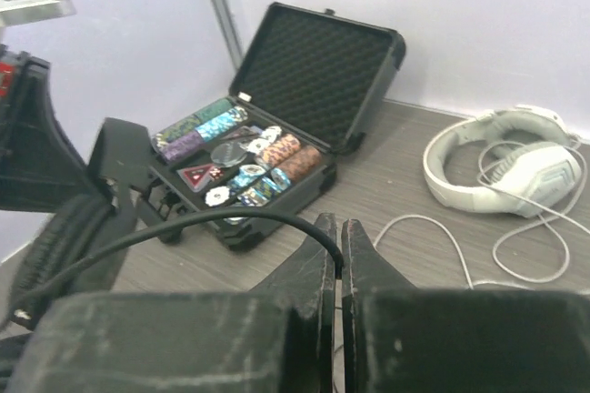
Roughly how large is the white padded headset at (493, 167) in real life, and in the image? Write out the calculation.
True size ≈ 18.3 cm
Edge pixels: (428, 183), (566, 150)
Apparent size = √((566 - 428)² + (183 - 150)²) = 142 px
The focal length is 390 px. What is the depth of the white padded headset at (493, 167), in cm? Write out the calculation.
Distance = focal length × true size / apparent size = 390 × 18.3 / 142 = 50.3 cm
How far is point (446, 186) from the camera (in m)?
0.538
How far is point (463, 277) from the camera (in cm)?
49.2
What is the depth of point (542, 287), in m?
0.470
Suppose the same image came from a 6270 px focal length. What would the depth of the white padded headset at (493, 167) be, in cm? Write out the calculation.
Distance = focal length × true size / apparent size = 6270 × 18.3 / 142 = 808.0 cm
